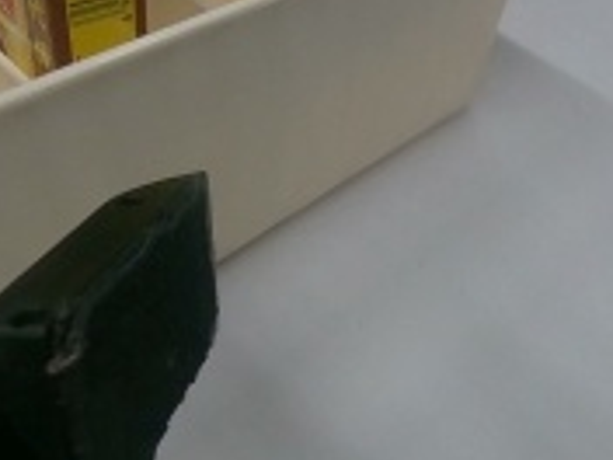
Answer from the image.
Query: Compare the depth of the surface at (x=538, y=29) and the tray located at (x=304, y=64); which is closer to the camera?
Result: the tray located at (x=304, y=64)
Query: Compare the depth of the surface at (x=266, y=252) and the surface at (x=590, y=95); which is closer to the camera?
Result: the surface at (x=266, y=252)
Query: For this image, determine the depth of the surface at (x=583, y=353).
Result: ~21.4 cm
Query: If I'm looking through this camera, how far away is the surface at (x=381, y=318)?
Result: ~22.0 cm
